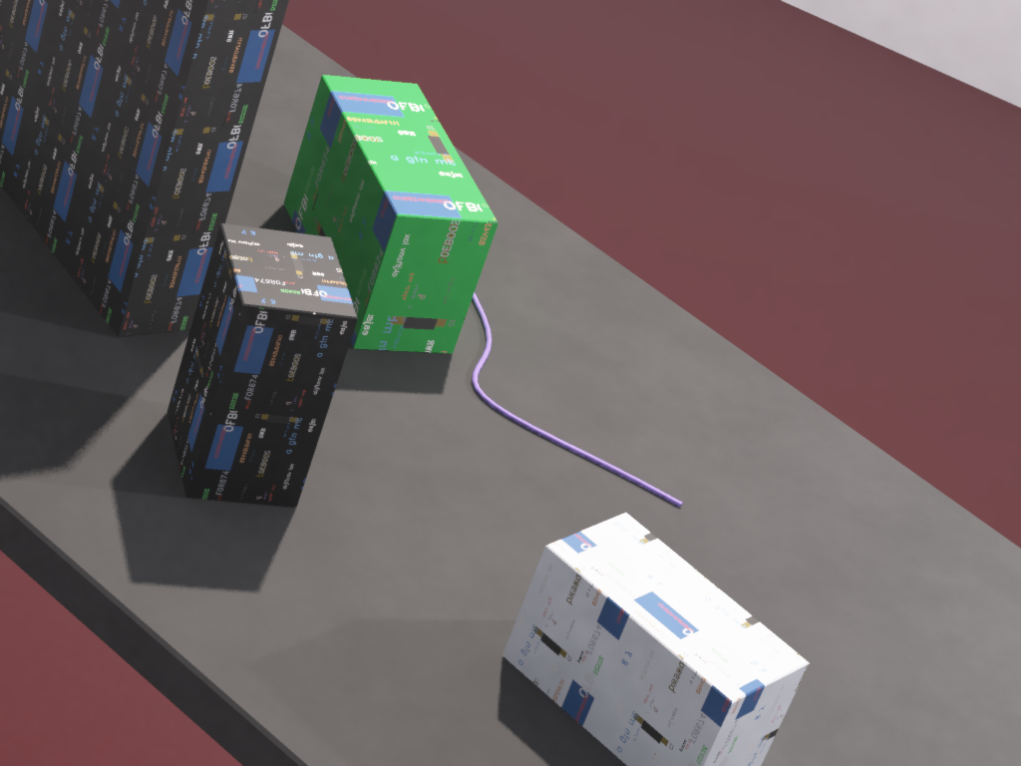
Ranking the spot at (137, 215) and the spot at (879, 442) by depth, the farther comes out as the spot at (879, 442).
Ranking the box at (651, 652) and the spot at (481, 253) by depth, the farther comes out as the spot at (481, 253).
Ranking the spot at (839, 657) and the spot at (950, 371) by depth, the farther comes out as the spot at (950, 371).
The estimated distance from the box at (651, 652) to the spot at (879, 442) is 2.2 m.
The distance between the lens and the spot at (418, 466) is 1.5 m.
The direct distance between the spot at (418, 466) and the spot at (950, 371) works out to 2.3 m.
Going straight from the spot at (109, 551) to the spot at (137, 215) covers 0.2 m.
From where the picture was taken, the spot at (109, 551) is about 1.4 m away.
